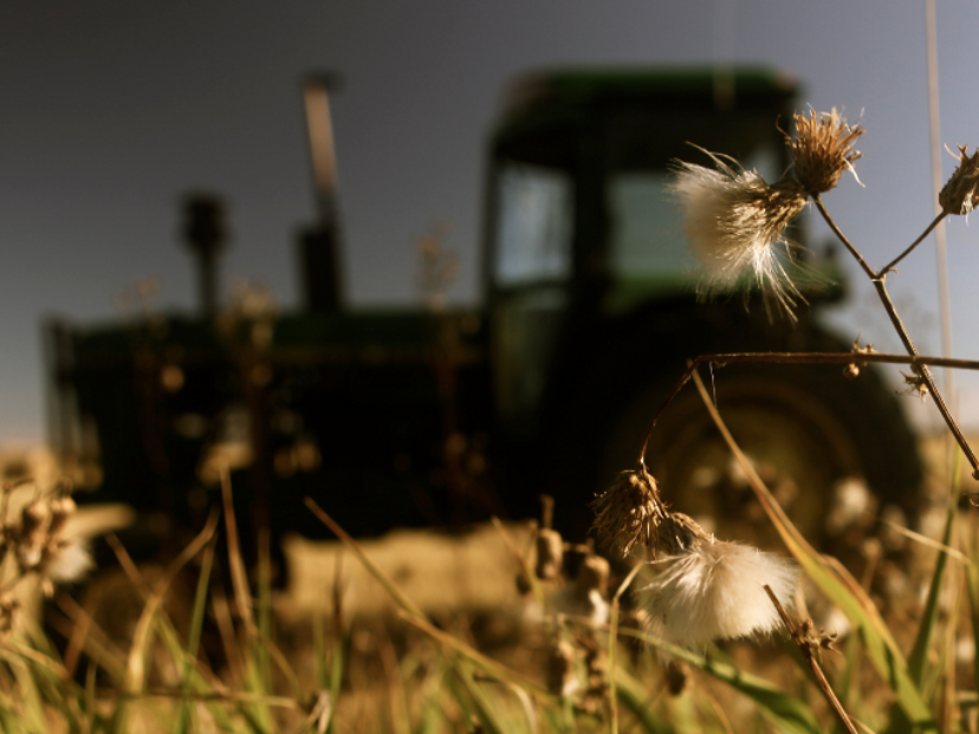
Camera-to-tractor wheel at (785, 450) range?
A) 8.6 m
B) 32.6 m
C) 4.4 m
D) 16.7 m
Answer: C
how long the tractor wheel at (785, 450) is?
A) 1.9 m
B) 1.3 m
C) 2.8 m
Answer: B
